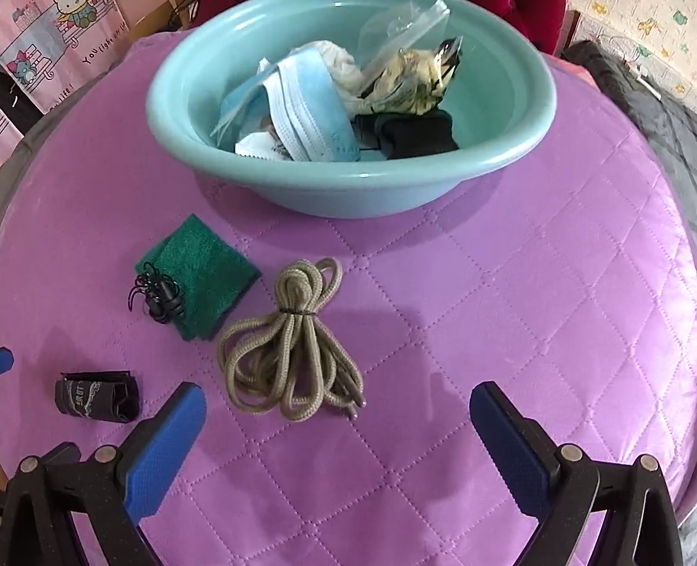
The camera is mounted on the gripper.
How far does the point at (216,482) sit from the point at (311,387) (cm)? Round it. Digits only.
=> 9
Estimate how far from the lens the point at (116,124) is. Report lengths in cm. Round it. Digits only.
=> 27
Estimate depth: the point at (257,253). Report lengths in cm. Round it. Digits only.
=> 21
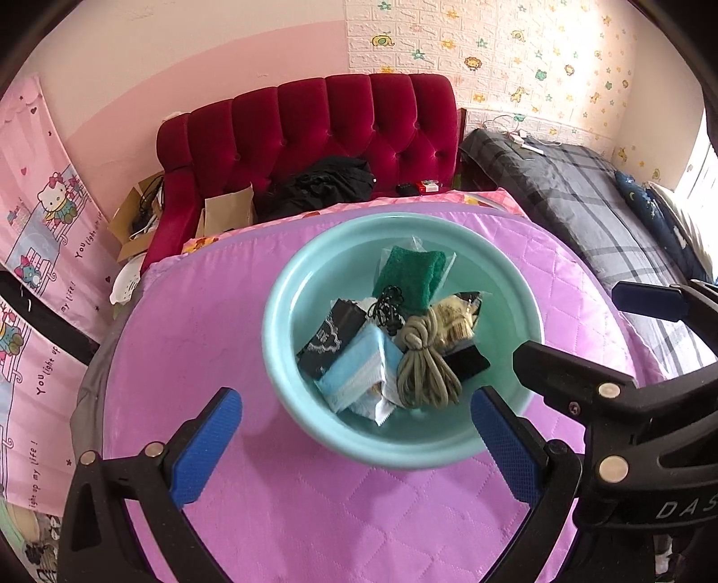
How far does the point at (295,227) sit from the point at (319,205) (cm)? Round it. Digits only.
=> 46
Estimate how far from the lens the point at (220,248) is. Report lengths in cm. Round it. Digits only.
=> 42
Estimate depth: the point at (505,108). Report lengths in cm. Round it. Digits only.
=> 98
